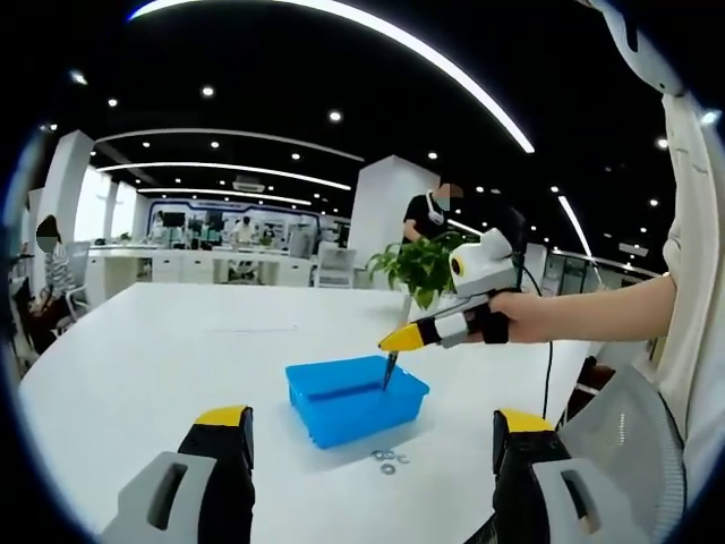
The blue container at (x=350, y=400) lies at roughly 33.0 cm from the camera.
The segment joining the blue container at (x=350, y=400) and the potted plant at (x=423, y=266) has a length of 51.8 cm.
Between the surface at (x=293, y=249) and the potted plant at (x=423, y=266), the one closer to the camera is the potted plant at (x=423, y=266).
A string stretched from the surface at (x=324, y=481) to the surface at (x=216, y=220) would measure 551.5 cm.
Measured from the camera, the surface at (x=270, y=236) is 488.1 cm away.
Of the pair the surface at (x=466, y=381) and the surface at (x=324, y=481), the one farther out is the surface at (x=466, y=381).
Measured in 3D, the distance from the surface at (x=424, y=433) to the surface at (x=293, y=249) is 341.8 cm.
